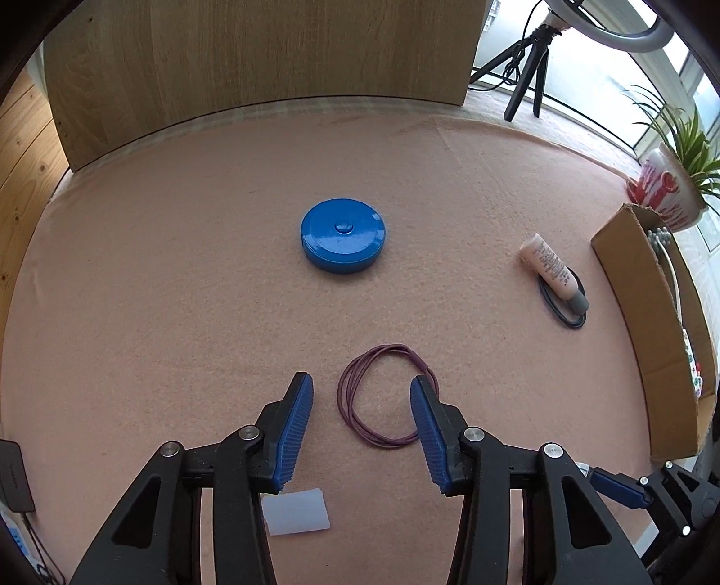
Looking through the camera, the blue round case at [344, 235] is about 153 millimetres away.
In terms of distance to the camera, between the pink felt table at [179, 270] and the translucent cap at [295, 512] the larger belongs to the pink felt table.
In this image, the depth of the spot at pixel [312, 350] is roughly 138 millimetres.
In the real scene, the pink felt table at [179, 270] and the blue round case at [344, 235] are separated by 106 millimetres, point to point.
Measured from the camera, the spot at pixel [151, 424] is 109 millimetres away.
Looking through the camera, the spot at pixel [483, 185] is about 208 millimetres away.
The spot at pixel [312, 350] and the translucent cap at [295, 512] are 81 millimetres apart.
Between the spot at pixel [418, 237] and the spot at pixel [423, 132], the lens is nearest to the spot at pixel [418, 237].
